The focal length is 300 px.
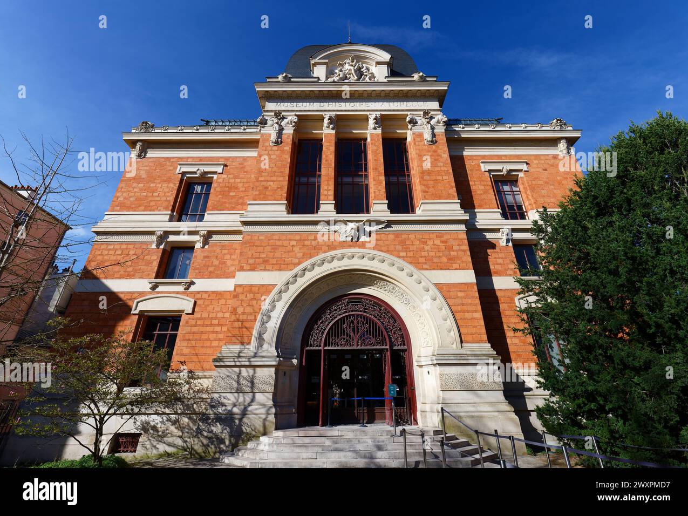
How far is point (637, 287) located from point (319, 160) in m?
12.8

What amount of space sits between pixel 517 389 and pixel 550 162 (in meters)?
11.4

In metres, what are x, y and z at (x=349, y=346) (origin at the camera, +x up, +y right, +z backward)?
(-3.19, 0.20, -10.88)

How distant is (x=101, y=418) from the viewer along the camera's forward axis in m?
7.86

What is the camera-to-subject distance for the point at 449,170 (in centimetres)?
1340

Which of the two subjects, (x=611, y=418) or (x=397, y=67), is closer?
(x=611, y=418)

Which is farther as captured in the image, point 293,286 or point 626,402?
point 293,286

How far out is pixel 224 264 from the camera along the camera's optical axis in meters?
12.8

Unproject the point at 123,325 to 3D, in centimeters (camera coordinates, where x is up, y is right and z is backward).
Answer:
(-258, -849, -1164)

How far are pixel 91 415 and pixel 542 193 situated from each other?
62.2ft

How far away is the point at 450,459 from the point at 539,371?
15.6 feet

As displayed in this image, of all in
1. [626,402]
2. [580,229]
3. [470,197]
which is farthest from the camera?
[470,197]

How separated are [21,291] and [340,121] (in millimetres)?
13255

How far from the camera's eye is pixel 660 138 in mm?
9828

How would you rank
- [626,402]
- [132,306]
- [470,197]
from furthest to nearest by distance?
[470,197]
[132,306]
[626,402]

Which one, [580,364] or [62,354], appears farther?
[62,354]

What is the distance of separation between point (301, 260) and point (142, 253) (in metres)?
7.00

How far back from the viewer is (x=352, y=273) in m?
11.6

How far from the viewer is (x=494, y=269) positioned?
40.9 ft

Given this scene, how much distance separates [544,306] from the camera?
9714mm

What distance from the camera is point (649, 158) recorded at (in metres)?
9.54

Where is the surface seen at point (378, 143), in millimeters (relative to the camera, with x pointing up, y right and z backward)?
(5421, 1639, -14259)

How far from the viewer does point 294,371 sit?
10.6m
